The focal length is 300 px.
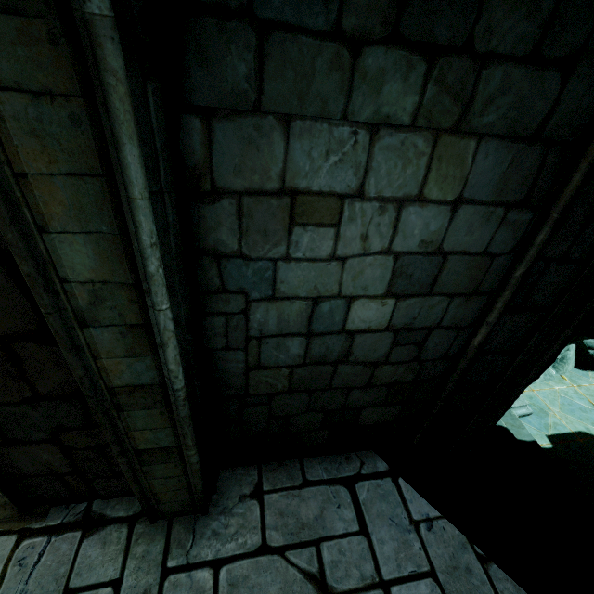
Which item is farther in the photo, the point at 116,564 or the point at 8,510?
the point at 8,510

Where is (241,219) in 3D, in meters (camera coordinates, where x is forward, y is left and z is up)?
(1.58, 0.29, 0.41)

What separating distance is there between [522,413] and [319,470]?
6.19 meters

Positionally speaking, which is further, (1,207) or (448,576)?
(448,576)

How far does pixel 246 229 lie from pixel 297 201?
12.3 inches

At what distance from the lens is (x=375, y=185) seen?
1.59m

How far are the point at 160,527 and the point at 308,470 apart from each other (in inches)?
57.0

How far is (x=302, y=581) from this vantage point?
2428mm

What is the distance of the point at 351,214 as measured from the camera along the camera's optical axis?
1.66 meters

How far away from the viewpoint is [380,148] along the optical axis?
1497 millimetres

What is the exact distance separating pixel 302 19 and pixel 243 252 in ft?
3.42

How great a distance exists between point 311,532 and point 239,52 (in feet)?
11.4

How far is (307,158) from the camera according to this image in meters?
1.45

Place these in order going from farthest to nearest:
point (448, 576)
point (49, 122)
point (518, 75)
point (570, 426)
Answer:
point (570, 426) → point (448, 576) → point (518, 75) → point (49, 122)

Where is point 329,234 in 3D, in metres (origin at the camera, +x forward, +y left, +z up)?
(1.71, -0.18, 0.36)

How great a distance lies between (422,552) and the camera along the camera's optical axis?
266 cm

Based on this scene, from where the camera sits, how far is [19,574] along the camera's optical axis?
2.31 meters

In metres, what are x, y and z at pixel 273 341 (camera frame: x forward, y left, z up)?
(2.13, 0.17, -0.32)

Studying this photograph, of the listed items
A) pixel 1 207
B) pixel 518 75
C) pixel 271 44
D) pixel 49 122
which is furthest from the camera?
pixel 518 75

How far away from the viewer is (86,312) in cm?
133

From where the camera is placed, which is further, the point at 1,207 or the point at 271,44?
the point at 271,44

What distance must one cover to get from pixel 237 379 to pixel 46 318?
131 centimetres

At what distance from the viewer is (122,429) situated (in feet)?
6.05
